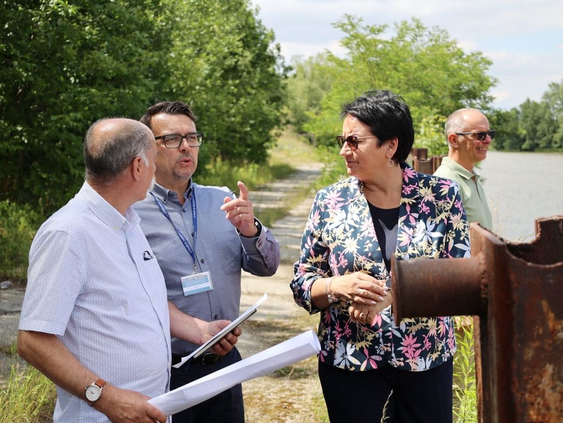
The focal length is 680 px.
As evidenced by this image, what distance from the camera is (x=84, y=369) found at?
2.16m

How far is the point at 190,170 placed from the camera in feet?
10.2

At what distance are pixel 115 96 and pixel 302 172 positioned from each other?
1087 inches

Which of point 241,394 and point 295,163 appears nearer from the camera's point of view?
point 241,394

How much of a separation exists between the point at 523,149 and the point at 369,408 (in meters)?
16.5

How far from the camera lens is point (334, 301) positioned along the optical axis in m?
2.71

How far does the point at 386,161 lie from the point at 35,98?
7.49 meters

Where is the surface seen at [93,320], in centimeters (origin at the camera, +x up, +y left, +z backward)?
(-36, 62, -223)

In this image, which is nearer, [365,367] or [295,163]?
[365,367]

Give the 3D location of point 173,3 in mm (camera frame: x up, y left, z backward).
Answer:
(5337, 2765, -17358)

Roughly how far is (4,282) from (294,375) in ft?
12.4

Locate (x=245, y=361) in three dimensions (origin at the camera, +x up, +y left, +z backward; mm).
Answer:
(-467, 113, -2114)

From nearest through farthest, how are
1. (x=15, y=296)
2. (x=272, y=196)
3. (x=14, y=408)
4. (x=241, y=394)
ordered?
1. (x=241, y=394)
2. (x=14, y=408)
3. (x=15, y=296)
4. (x=272, y=196)

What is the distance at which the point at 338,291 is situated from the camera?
2.59 meters

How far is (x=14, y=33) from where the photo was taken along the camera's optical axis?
8649 mm

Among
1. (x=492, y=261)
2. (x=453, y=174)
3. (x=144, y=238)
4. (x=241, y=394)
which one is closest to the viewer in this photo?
(x=492, y=261)

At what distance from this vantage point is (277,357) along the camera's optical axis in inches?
79.7

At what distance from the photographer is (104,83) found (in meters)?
10.0

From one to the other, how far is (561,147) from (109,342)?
1841cm

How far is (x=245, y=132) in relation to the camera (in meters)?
24.0

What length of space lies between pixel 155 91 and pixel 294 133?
54.5 m

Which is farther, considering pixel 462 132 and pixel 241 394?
pixel 462 132

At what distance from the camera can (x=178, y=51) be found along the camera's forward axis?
52.2 ft
